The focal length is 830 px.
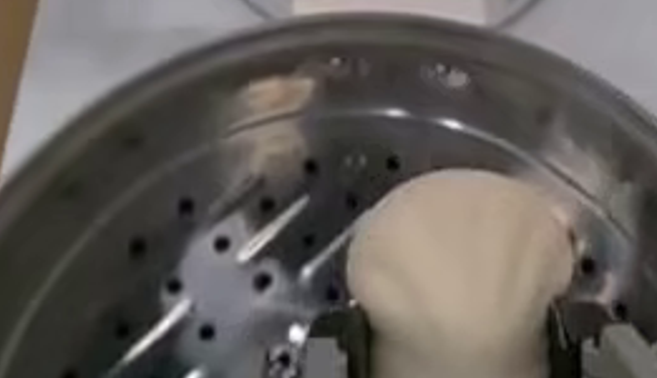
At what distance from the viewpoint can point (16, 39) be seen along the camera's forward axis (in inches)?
53.99

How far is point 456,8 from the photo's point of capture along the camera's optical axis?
53.9 centimetres

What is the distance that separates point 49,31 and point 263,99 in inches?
9.97

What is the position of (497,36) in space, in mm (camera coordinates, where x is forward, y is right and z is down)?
(306, 64, -57)

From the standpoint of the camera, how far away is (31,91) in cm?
51.8

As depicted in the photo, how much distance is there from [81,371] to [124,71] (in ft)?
0.80

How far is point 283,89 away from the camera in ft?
1.08

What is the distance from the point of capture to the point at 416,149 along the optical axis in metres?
0.35

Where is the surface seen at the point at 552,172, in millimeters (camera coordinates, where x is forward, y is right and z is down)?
(337, 93, -7)

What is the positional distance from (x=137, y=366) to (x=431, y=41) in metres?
0.17

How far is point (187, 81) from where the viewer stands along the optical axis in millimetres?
300

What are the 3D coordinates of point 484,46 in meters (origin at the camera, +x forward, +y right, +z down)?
(0.307, 0.059, -0.054)

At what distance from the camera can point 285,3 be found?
20.93 inches

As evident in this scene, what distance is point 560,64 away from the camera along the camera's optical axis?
0.30 metres

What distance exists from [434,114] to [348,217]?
56mm

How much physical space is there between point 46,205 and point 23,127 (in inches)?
9.43

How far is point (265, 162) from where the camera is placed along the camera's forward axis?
0.35m

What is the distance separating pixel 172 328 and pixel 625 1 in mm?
394
